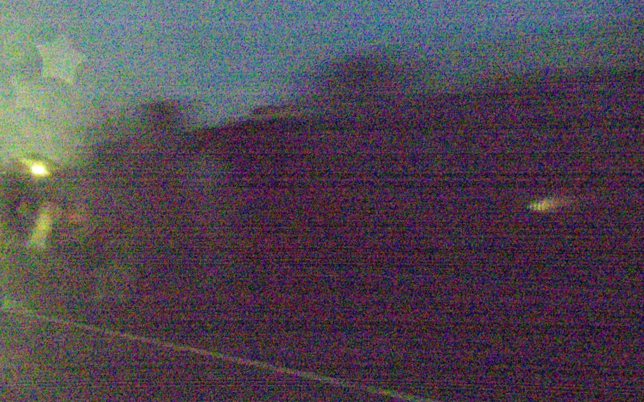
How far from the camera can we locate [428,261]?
6.58m

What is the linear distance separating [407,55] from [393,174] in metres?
1.29

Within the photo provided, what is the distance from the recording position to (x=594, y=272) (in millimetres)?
5751

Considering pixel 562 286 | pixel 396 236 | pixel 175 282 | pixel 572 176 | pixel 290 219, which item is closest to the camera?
pixel 562 286

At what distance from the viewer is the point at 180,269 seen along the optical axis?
8.20 m

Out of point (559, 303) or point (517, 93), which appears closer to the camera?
point (559, 303)

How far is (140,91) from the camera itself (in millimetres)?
9540

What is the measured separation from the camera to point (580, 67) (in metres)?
5.99

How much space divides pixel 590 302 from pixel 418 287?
149 centimetres

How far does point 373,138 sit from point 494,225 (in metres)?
1.58

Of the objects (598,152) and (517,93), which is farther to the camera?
(517,93)

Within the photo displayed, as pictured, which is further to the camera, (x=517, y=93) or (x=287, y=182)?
(x=287, y=182)

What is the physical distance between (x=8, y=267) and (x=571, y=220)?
11.5 meters

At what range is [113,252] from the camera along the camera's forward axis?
31.1 ft

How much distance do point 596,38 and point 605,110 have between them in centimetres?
61

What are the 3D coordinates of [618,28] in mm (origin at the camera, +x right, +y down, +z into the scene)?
(2496, -1435, 5701)

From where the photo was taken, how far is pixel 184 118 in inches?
354

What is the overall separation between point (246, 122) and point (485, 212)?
10.7 ft

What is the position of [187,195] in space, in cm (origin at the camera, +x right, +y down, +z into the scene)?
(-186, -7, 859)

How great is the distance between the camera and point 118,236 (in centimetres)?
957

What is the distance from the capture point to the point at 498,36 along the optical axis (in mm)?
6248

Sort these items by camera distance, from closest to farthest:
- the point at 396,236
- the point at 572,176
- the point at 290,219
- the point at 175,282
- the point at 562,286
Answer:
the point at 562,286 < the point at 572,176 < the point at 396,236 < the point at 290,219 < the point at 175,282

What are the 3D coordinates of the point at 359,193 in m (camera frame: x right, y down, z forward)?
(0.40, -0.08, 7.10)
